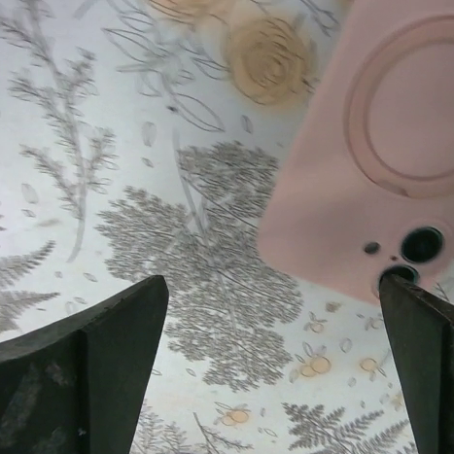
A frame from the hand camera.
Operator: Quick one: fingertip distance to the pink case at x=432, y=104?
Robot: about 8.5 centimeters
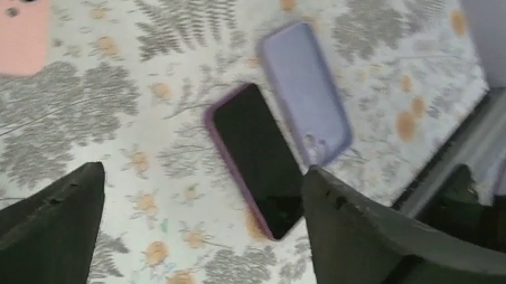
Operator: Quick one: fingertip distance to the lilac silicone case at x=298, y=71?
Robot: about 33.0 centimeters
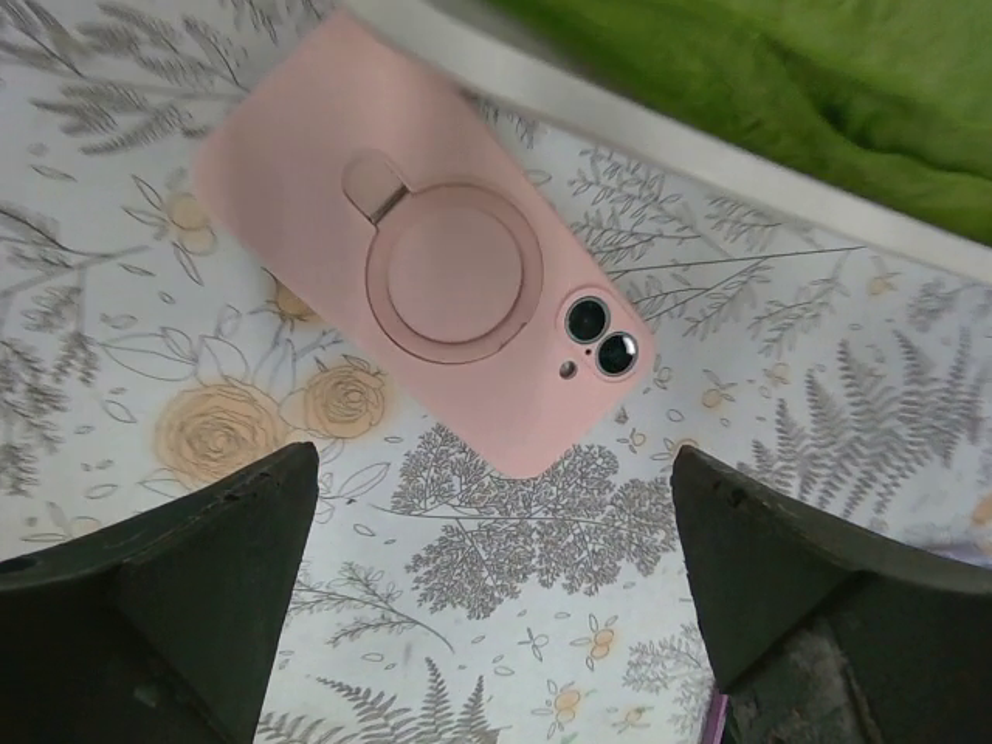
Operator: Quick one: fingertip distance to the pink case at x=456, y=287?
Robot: about 6.5 centimeters
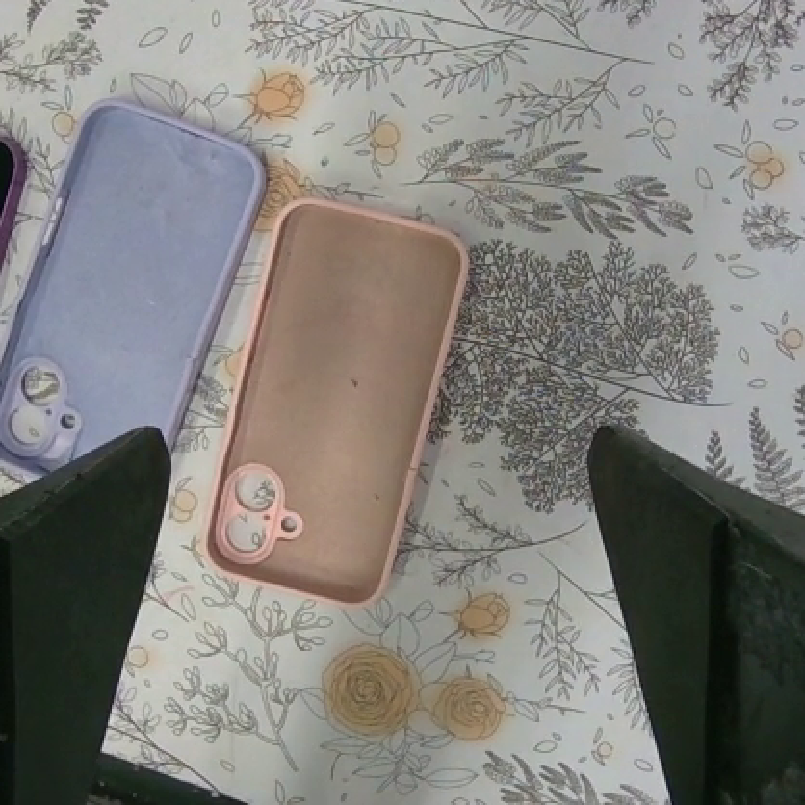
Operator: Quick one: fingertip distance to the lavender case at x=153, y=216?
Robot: about 18.6 centimeters
